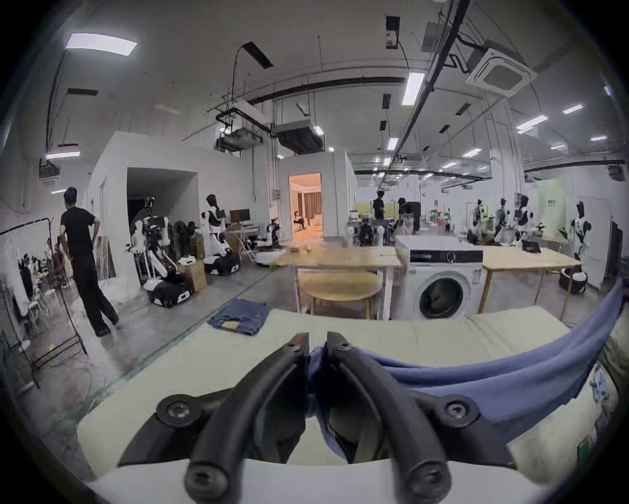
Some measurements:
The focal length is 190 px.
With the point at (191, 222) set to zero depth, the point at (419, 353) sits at -307 centimeters.
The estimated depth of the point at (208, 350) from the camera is 60 centimeters.
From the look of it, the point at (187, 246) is 357 centimeters from the camera.
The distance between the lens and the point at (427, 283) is 108 centimeters.
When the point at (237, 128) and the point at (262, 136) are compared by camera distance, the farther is the point at (262, 136).
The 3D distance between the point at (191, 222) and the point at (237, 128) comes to 301 centimeters.
